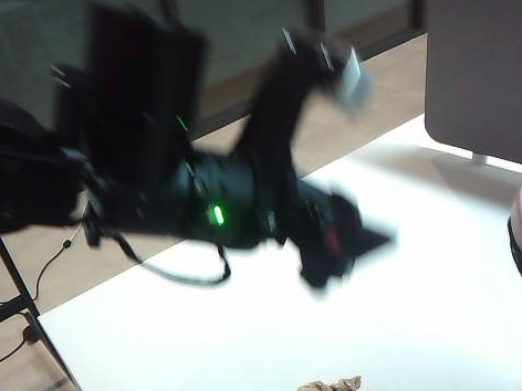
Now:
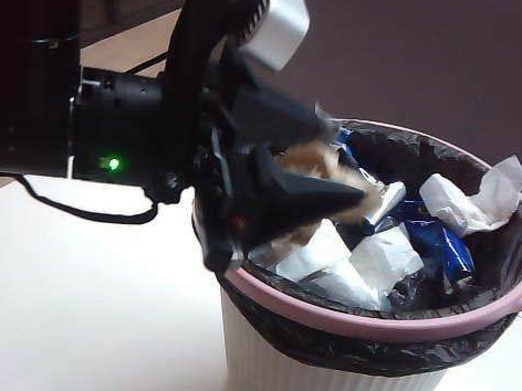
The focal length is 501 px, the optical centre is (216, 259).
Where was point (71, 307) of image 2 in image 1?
[293, 350]
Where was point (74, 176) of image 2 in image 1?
moved
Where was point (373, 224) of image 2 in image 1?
out of view
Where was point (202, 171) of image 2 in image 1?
moved
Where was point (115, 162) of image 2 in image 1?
moved
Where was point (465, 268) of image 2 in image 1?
out of view
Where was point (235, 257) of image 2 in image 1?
moved
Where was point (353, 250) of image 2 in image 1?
out of view
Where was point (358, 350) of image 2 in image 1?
out of view
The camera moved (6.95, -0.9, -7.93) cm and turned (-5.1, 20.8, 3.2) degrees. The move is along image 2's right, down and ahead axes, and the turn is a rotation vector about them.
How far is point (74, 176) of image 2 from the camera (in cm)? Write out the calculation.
Same point in image 1: it moved, so can't triangulate
Depth by eye ≈ 25.4 cm
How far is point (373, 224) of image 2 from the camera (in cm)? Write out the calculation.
Same point in image 1: out of view, so can't triangulate
Depth by eye ≈ 36.5 cm
